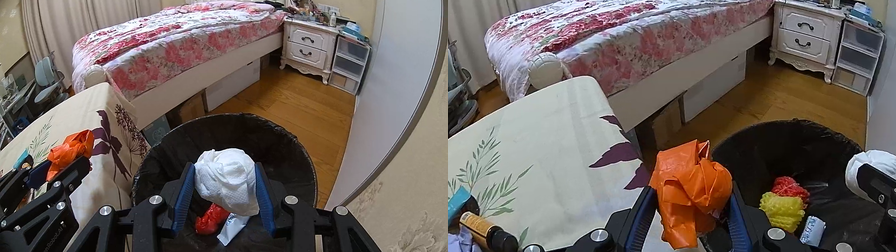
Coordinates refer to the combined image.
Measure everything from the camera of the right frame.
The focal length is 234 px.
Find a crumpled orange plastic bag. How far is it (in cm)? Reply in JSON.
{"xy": [692, 194], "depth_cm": 9.6}
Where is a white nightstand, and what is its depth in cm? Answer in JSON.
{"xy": [807, 36], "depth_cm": 141.8}
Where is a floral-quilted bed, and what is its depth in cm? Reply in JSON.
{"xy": [648, 30], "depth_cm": 72.5}
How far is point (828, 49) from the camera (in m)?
1.371
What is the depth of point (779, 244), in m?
0.069
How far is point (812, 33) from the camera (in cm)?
138.6
